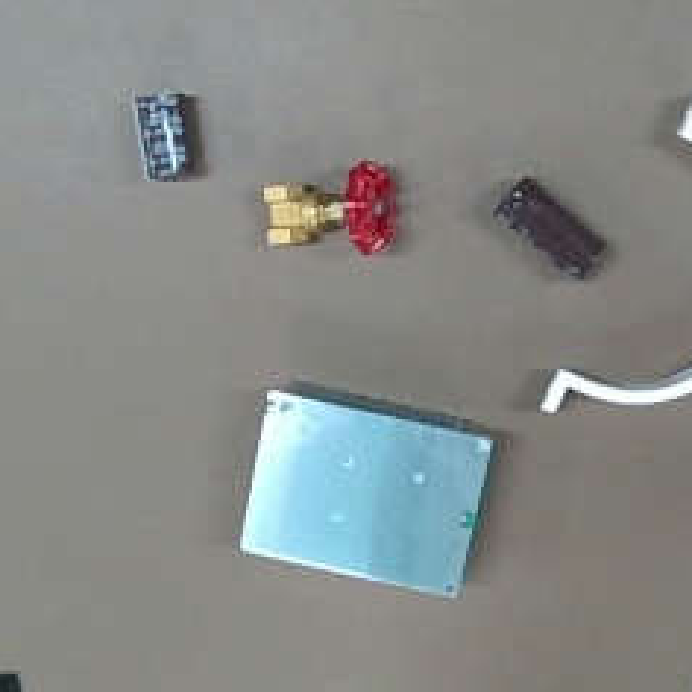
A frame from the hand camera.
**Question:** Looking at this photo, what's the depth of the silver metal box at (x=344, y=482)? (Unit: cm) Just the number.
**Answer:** 65.6

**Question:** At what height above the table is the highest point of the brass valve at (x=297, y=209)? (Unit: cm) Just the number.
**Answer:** 2.3

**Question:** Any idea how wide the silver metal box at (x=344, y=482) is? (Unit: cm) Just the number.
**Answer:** 12.8

